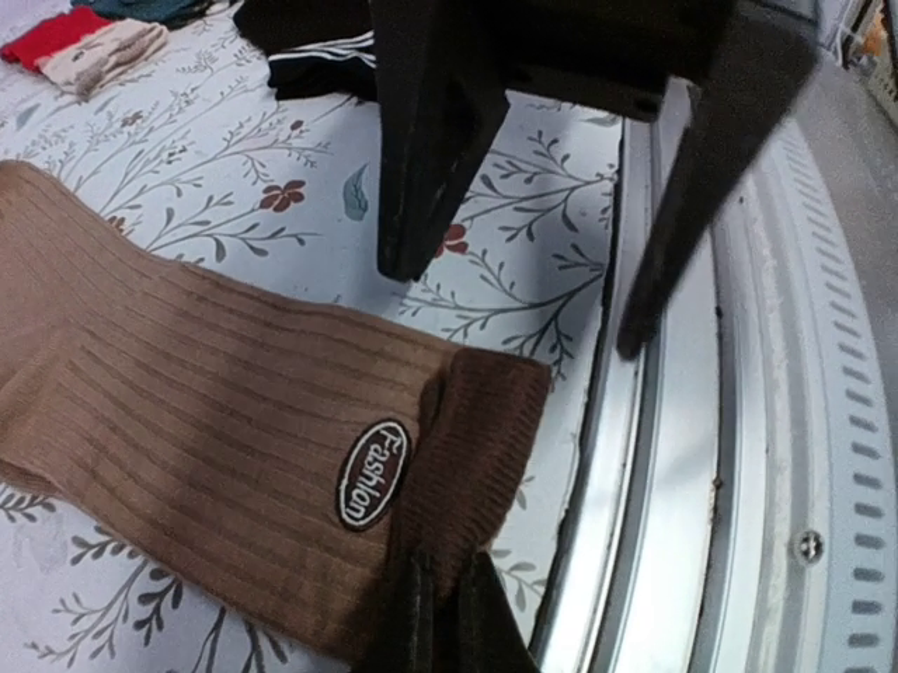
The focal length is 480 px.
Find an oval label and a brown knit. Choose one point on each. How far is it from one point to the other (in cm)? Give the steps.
Oval label: pixel (372, 470), depth ≈ 10.7 cm
Brown knit: pixel (194, 405), depth ≈ 11.2 cm
Offset across the image ≈ 5.0 cm
Depth offset = 11.2 - 10.7 = 0.5 cm
Distance = √(offset across the image² + depth offset²) = √(5.0² + 0.5²) = 5.0 cm
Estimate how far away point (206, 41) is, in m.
0.247
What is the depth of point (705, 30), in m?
0.077
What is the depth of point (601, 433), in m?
0.125
